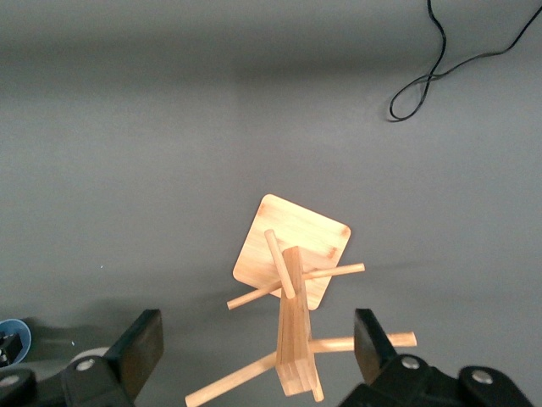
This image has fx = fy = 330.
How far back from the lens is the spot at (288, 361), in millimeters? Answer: 238 millimeters
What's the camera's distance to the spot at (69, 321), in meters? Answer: 0.607 meters
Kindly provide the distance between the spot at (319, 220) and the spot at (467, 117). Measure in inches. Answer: 11.9 inches
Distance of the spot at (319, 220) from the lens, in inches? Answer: 22.1 inches
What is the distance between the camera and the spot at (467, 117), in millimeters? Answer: 544 millimeters
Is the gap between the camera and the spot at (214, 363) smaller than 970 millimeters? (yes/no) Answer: yes
